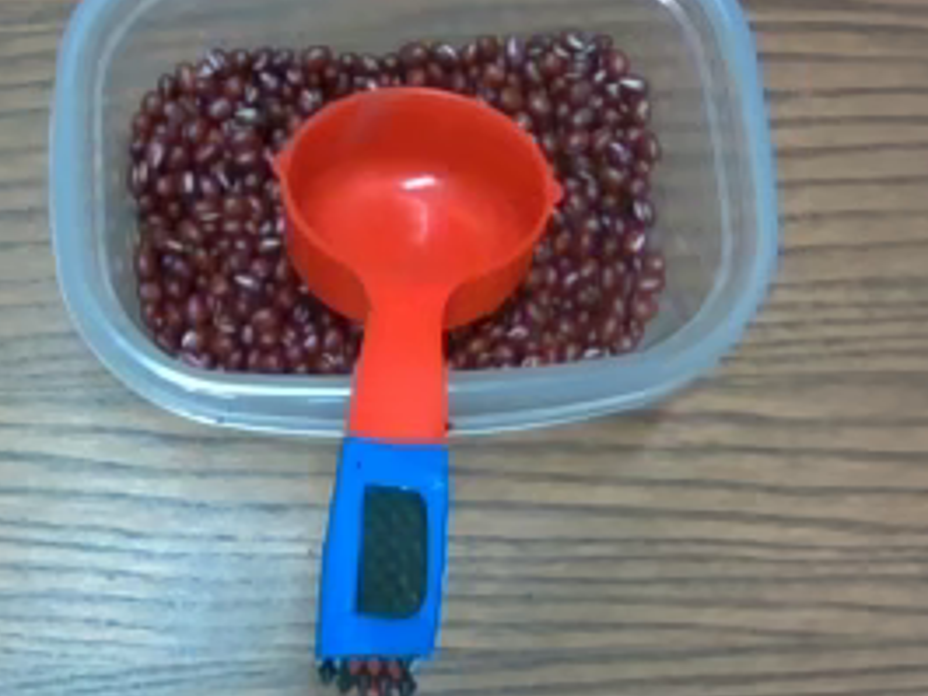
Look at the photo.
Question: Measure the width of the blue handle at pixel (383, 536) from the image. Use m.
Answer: 0.022 m.

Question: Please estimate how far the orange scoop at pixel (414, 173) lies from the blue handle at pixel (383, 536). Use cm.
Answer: 11.6 cm.

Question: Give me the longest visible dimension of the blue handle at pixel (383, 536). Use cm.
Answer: 4.3 cm.

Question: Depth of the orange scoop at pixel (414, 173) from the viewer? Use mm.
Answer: 294 mm.

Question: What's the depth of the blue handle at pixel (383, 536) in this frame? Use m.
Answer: 0.218 m.

